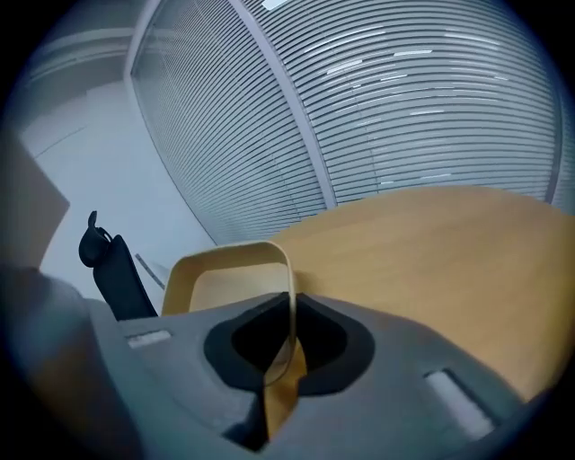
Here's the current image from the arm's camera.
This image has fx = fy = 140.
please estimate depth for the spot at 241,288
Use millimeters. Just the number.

155

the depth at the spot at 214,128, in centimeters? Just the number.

52.2

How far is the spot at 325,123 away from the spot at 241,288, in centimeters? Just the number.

50.0

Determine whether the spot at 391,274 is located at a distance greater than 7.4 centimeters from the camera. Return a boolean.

true

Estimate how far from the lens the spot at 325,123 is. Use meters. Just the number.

0.368

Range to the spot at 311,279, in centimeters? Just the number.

19.3

